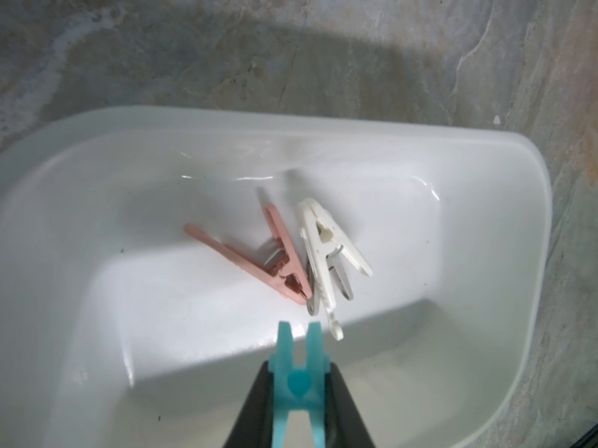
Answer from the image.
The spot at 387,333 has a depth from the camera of 0.198 m.
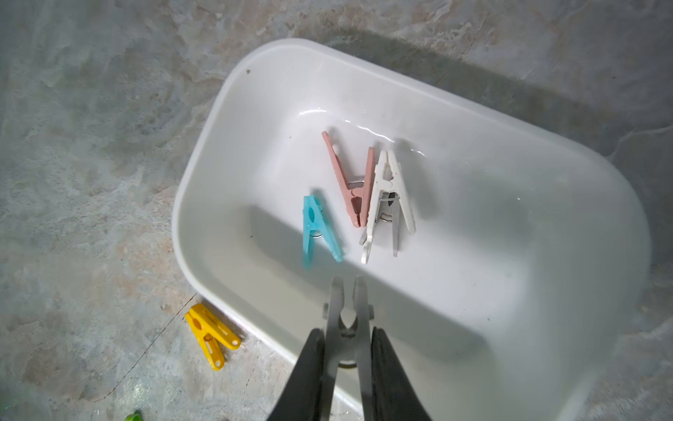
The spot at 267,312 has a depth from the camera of 0.153 m.
